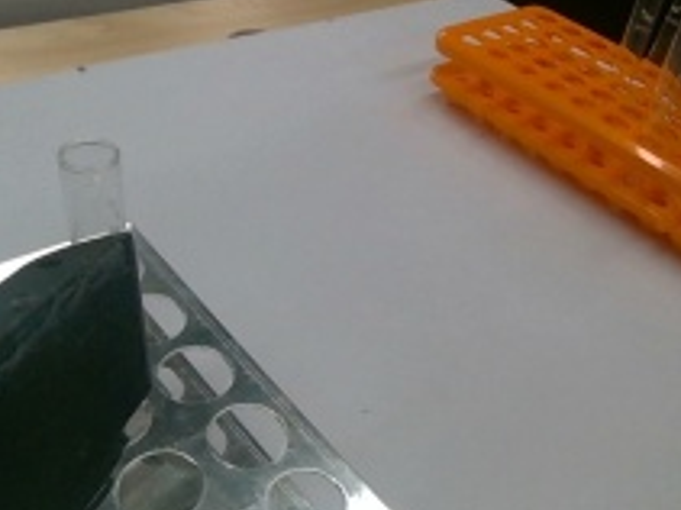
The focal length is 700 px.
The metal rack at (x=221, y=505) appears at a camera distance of 16 cm.
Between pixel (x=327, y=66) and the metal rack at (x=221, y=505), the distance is 37 cm.
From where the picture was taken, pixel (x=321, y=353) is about 29 cm away.
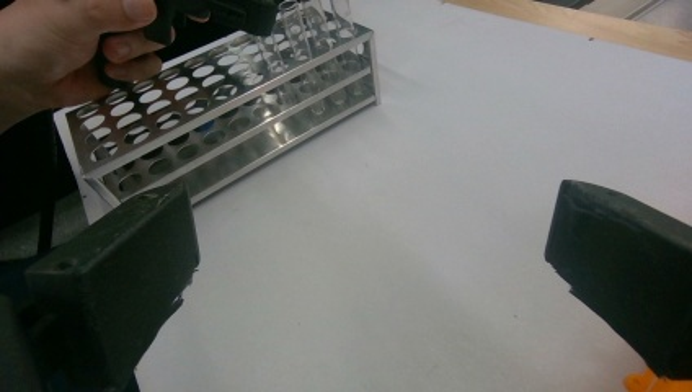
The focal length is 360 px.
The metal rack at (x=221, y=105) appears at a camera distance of 26 cm.
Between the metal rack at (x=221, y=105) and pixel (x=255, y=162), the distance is 6 cm.
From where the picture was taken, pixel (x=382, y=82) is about 37 cm away.
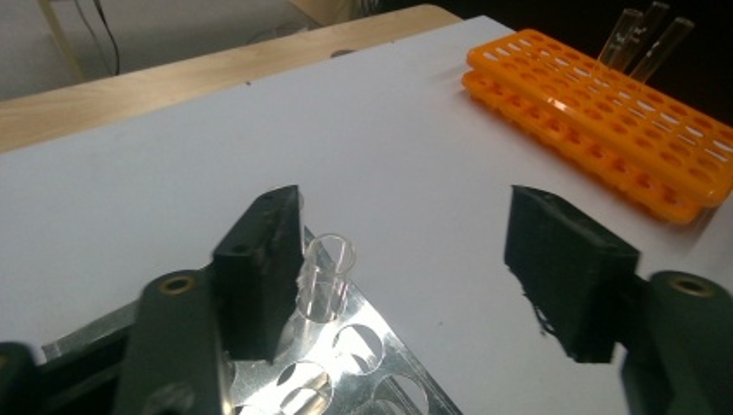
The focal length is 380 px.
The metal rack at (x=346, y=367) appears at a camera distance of 13 cm.
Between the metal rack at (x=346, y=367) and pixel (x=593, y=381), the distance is 17 cm.
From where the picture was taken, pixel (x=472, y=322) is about 23 cm away.
